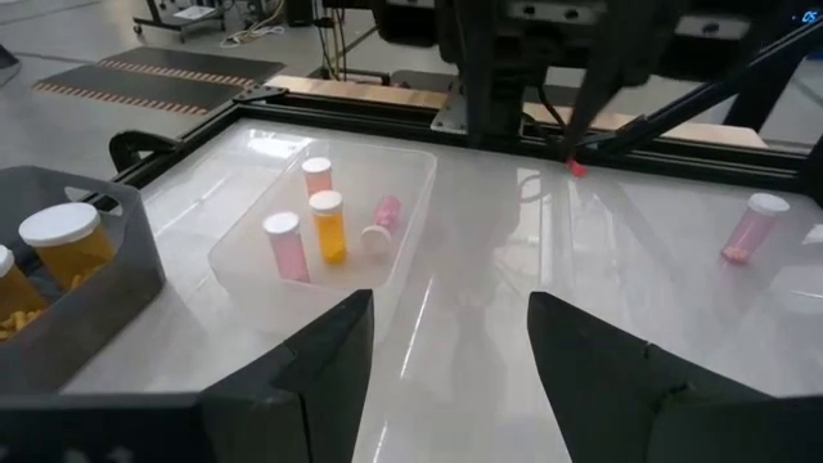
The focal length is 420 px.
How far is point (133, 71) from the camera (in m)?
3.017
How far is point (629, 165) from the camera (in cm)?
49.1
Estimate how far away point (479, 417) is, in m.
0.260
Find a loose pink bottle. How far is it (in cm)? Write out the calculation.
Position in the image: (749, 230)
Edges: (725, 259), (775, 195)
Span in the image = √((775 - 725)² + (259 - 195)²) = 81 px
Physical span ≈ 6.6 cm
Distance = focal length · physical span / span in the image = 420 · 6.6 / 81 = 34.2 cm
